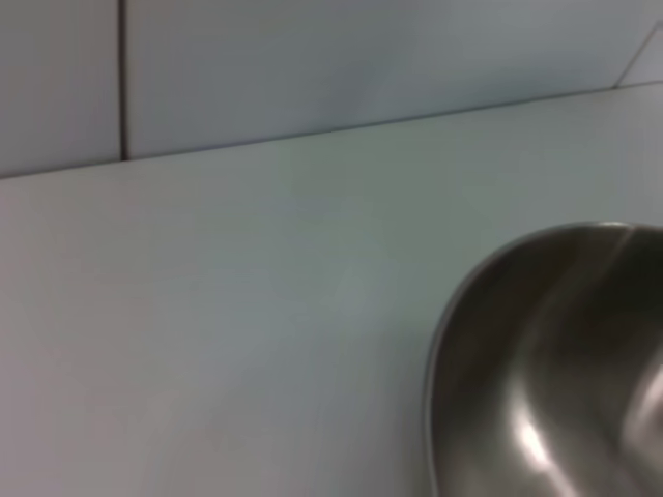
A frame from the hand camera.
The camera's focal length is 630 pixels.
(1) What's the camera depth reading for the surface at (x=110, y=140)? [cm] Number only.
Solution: 33.7
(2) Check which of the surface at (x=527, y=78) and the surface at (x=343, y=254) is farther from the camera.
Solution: surface at (x=527, y=78)
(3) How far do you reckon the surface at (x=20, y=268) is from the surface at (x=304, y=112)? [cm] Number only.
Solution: 18.3
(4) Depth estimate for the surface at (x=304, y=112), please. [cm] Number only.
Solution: 38.7
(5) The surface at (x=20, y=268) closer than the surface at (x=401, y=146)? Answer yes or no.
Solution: Yes.
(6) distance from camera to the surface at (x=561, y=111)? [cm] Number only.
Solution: 48.6
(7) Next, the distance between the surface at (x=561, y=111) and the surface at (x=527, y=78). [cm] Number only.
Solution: 4.6
